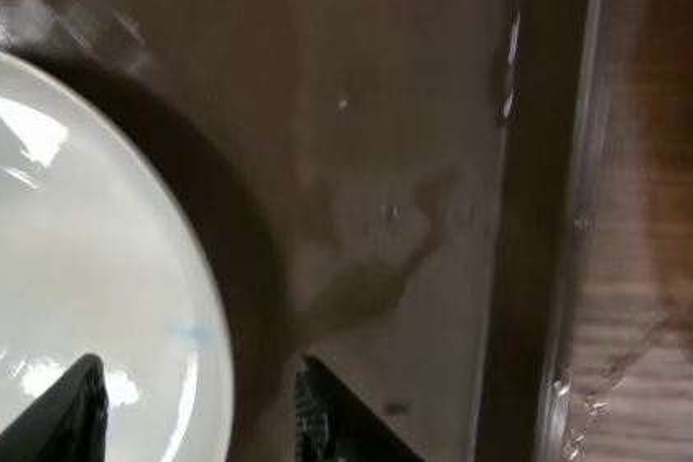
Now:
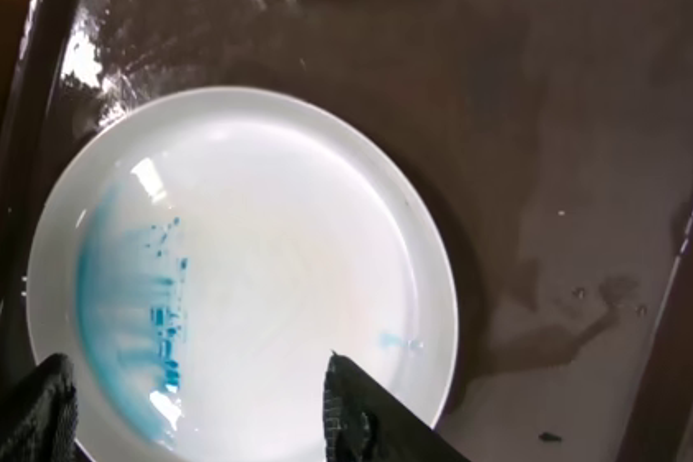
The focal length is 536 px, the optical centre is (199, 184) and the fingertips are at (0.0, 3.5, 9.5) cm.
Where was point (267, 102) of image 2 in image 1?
out of view
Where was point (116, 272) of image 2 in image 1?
out of view
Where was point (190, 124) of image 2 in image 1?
out of view
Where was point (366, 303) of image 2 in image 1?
[134, 290]
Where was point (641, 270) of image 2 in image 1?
[461, 158]
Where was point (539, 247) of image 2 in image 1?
[325, 161]
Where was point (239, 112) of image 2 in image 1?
out of view
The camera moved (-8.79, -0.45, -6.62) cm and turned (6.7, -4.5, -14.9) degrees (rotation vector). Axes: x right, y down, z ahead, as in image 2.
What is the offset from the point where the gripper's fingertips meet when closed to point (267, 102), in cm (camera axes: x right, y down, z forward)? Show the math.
Same point in image 1: out of view, so can't triangulate
Depth by eye ≈ 22.7 cm
Right of the camera = (x − centre x) × depth / focal length = (267 − 199) × 22.7 / 536 = 2.9 cm
Down from the camera = (y − centre y) × depth / focal length = (102 − 184) × 22.7 / 536 = -3.5 cm
Offset = (right, down, depth) − fingertips = (2.9, -3.5, 22.7) − (0.0, 3.5, 9.5) = (2.9, -7.0, 13.2) cm
Is that point where the fingertips would close? no
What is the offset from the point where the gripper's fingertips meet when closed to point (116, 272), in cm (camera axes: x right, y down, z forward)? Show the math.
Same point in image 1: out of view, so can't triangulate
Depth by eye ≈ 25.9 cm
Right of the camera = (x − centre x) × depth / focal length = (116 − 199) × 25.9 / 536 = -4.0 cm
Down from the camera = (y − centre y) × depth / focal length = (272 − 184) × 25.9 / 536 = 4.3 cm
Offset = (right, down, depth) − fingertips = (-4.0, 4.3, 25.9) − (0.0, 3.5, 9.5) = (-4.0, 0.8, 16.4) cm
Is that point where the fingertips would close? no
